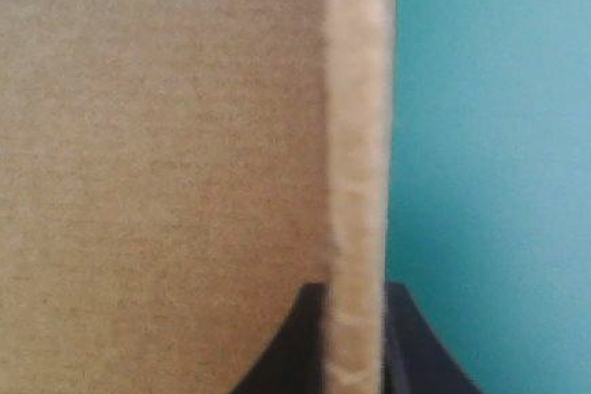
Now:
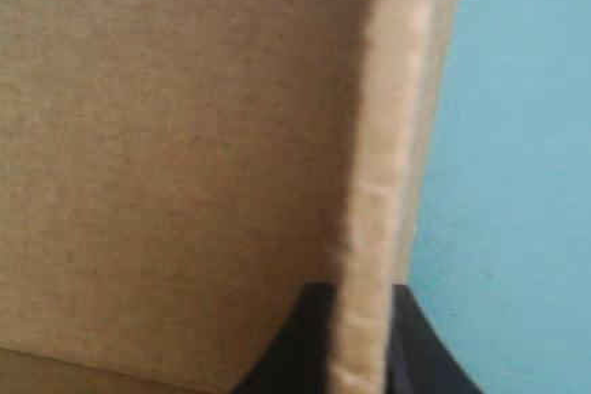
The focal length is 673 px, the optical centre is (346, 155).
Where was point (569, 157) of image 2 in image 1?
[503, 211]
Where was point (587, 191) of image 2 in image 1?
[520, 239]
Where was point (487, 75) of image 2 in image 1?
[430, 147]
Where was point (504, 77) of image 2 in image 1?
[444, 147]
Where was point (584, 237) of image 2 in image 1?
[519, 280]
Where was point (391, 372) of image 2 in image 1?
on the gripper
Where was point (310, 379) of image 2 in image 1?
on the gripper
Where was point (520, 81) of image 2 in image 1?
[458, 149]
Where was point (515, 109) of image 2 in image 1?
[454, 173]
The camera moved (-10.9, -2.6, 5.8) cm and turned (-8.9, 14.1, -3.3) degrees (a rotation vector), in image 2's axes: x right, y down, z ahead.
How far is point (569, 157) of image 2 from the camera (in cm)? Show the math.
Match in image 1: (503, 211)
Lens distortion: small
Corrected for the turn = (503, 211) rotated by (8.9, -14.1, 3.3) degrees = (334, 110)
Disparity in x = 334 − 569 = -235 px
Pixels from centre = 334 − 346 = -12 px
Depth = (focal length × move right − pixels from centre × move ahead) ÷ disparity = (673 × (-10.9) − (-12) × 5.8) ÷ (-235) = (-7335.7 − (-69.6)) ÷ (-235) = -7266.1 ÷ (-235) = 30.9 cm
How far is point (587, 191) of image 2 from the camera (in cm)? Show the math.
Match in image 1: (520, 239)
Lens distortion: small
Corrected for the turn = (520, 239) rotated by (8.9, -14.1, 3.3) degrees = (348, 137)
Disparity in x = 348 − 587 = -239 px
Pixels from centre = 348 − 346 = 2 px
Depth = (focal length × move right − pixels from centre × move ahead) ÷ disparity = (673 × (-10.9) − 2 × 5.8) ÷ (-239) = (-7335.7 − 11.6) ÷ (-239) = -7347.3 ÷ (-239) = 30.7 cm
